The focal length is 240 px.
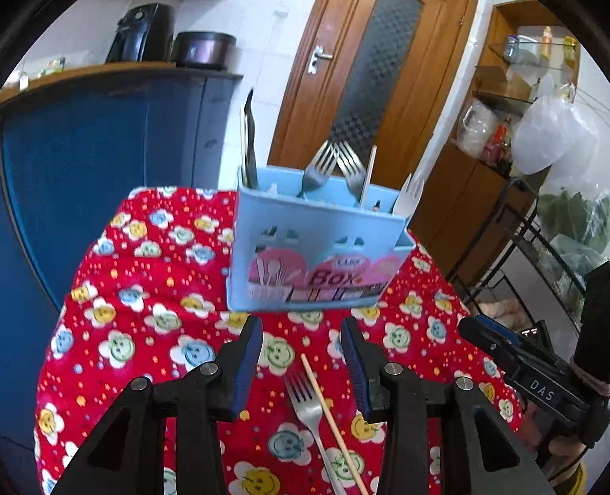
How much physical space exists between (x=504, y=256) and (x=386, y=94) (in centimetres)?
105.3

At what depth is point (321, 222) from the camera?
0.616ft

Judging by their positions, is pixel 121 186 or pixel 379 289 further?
pixel 121 186

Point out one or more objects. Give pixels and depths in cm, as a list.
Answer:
- loose fork (308,414): 16.8 cm
- red flowered tablecloth (151,304): 21.4 cm
- light-blue utensil box (315,246): 20.1 cm

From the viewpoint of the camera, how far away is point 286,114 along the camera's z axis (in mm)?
1207

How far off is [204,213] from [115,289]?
0.625ft

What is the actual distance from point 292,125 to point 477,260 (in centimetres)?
113.8

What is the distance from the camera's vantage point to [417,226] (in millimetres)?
1259

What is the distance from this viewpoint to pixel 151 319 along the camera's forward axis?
7.85 inches

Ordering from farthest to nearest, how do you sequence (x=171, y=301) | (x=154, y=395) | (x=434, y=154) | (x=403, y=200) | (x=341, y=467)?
(x=434, y=154) → (x=403, y=200) → (x=171, y=301) → (x=341, y=467) → (x=154, y=395)

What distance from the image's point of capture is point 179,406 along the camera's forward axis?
5.5 centimetres

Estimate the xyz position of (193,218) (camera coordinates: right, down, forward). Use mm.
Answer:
(-173, -47, 349)

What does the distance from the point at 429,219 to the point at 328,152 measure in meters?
1.120

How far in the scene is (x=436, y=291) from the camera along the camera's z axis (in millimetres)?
364

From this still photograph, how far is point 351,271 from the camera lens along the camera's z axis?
23.1 centimetres

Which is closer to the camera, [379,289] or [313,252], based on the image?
[313,252]

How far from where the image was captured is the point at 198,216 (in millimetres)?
357

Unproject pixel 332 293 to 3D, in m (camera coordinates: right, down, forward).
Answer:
(0.029, 0.048, 0.250)
